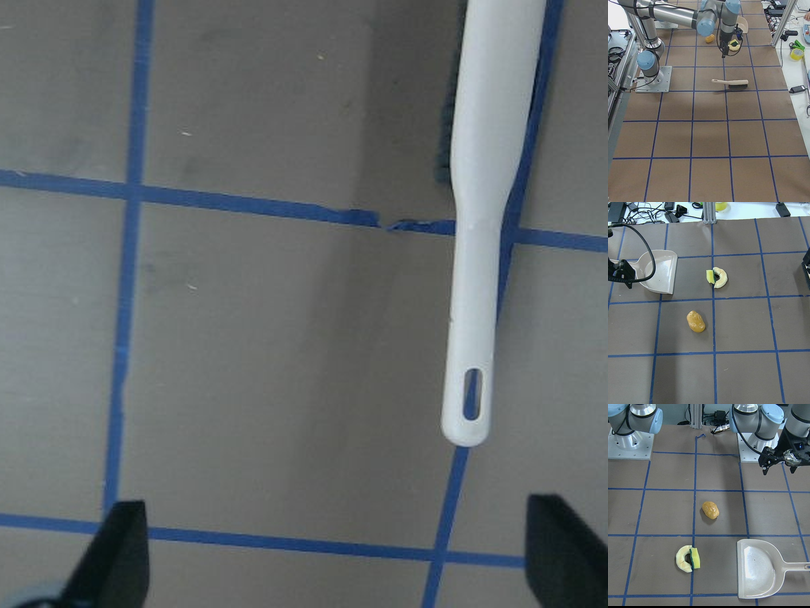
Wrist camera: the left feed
> How do I reposition the tool tip sideways and up or down so it's aimed at the beige brush located at (492,165) in millimeters? No need to be exact.
right 97 mm, up 105 mm
> Along the approach direction, how far must the gripper still advance to reach the beige brush located at (492,165) in millimeters? No need to be exact.
about 190 mm
